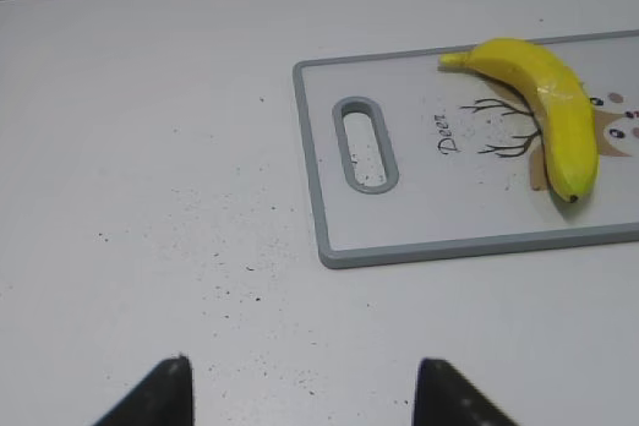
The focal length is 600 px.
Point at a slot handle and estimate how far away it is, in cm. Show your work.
Position in the image: (365, 146)
Edge pixels: (339, 150), (389, 140)
Span in pixels = sqrt((389 - 339)**2 + (150 - 140)**2) = 51 px
Physical span ~ 4.1 cm
Depth = focal length * physical span / span in pixels = 600 * 4.1 / 51 = 48.2 cm
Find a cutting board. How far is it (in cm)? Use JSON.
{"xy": [485, 244], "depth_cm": 40.9}
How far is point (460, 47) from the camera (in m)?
0.55
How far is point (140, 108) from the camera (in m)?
0.52
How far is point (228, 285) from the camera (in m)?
0.40
